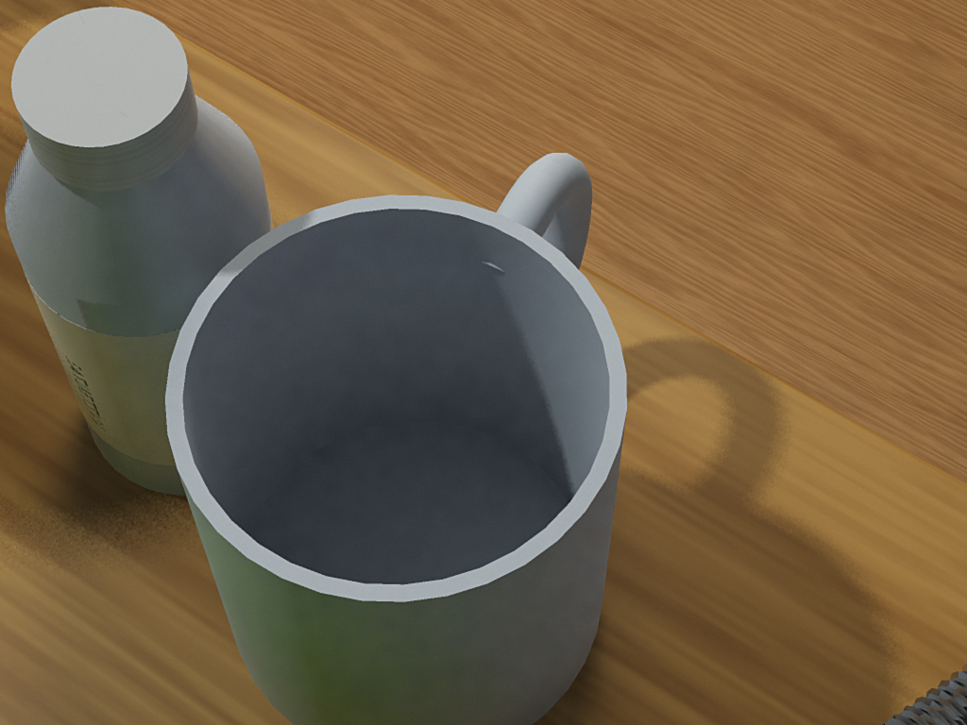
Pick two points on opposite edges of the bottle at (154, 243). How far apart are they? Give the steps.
Physical size: about 4.7 cm
Opposite edges: (32, 292), (267, 198)
Size in the image = sqrt((267 - 32)^2 + (292 - 198)^2) = 253 px
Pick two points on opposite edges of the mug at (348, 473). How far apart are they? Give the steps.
Physical size: about 7.5 cm
Opposite edges: (189, 503), (624, 423)
Size in the image = sqrt((624 - 189)^2 + (503 - 423)^2) = 442 px
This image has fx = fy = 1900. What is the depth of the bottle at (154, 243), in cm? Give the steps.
Depth = focal length * physical size / size in the image = 1900 * 4.7 / 253 = 35.3 cm
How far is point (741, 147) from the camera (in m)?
1.242
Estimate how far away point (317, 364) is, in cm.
38.6
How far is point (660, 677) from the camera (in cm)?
39.4
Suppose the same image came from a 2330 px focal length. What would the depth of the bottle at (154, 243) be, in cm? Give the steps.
Depth = focal length * physical size / size in the image = 2330 * 4.7 / 253 = 43.3 cm
